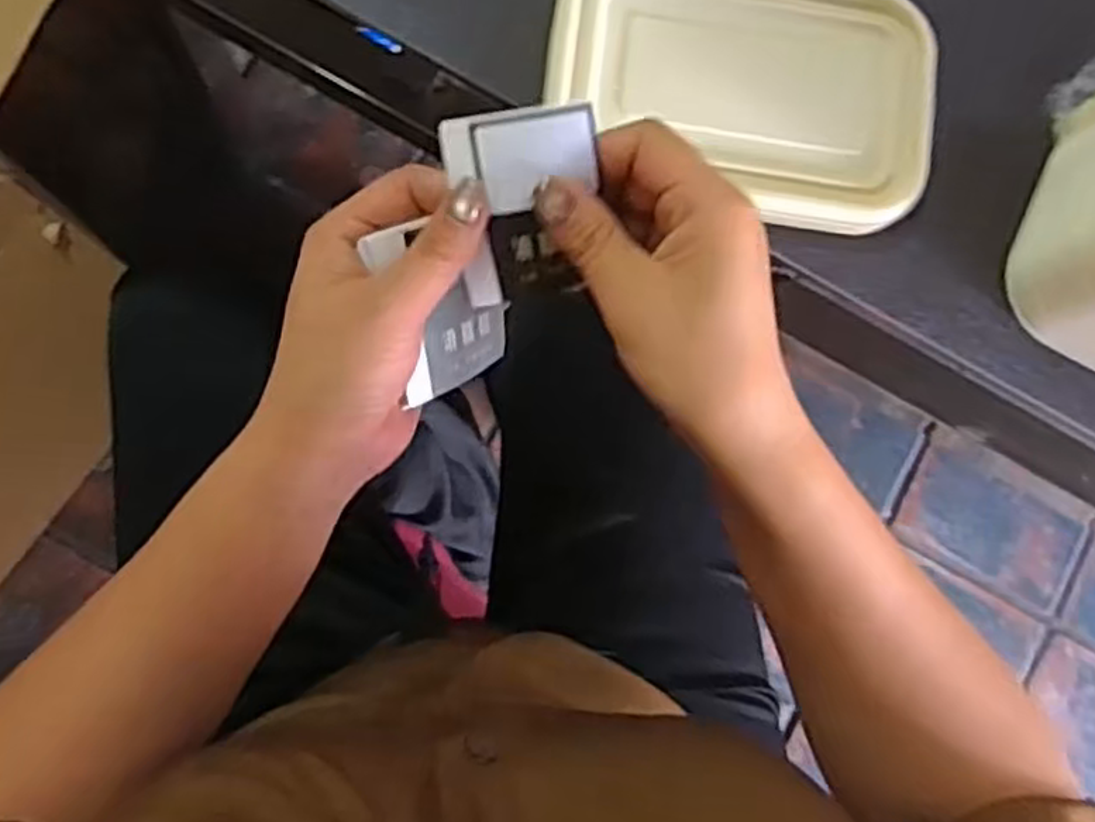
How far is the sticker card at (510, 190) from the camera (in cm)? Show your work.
Endpoints: (513, 108), (513, 300)
Real size ≈ 6.8 cm
Size in pixels = 300 - 108 = 192 px
Focal length ≈ 930 px
Distance = focal length × real size / size in pixels = 930 × 6.8 / 192 = 32.9 cm
